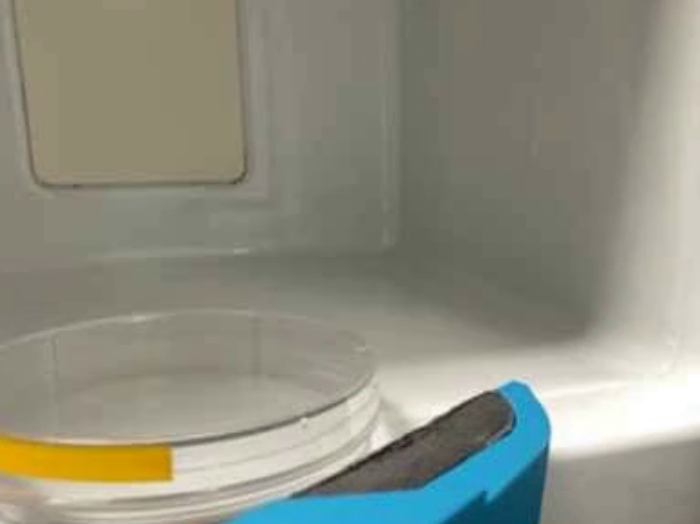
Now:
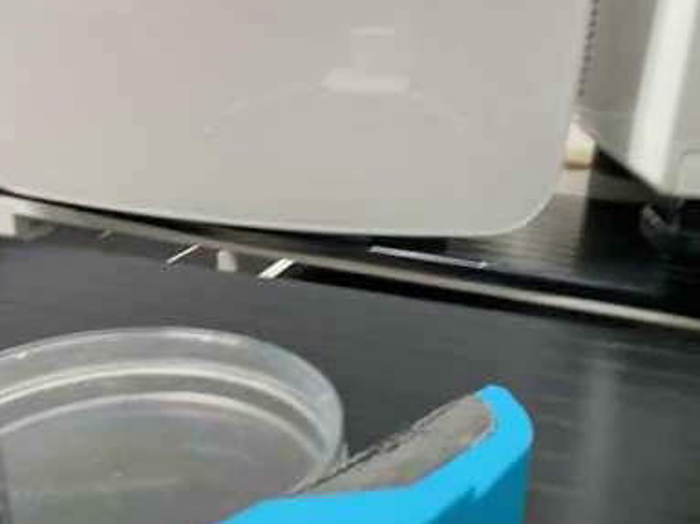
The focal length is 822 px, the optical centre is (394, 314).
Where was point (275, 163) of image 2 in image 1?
out of view
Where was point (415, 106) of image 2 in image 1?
out of view
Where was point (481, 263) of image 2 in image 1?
out of view
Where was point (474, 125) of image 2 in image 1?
out of view
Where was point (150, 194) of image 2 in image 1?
out of view
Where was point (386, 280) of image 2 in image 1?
out of view
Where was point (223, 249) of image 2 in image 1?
out of view
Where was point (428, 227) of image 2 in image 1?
out of view
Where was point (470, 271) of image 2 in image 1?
out of view
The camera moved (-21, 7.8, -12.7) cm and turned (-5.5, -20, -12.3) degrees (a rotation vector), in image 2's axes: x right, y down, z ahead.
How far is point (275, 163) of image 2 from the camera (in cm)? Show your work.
Same point in image 1: out of view, so can't triangulate
Estimated depth ≈ 35.0 cm
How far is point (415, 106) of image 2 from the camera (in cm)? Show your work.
Same point in image 1: out of view, so can't triangulate
Estimated depth ≈ 33.1 cm
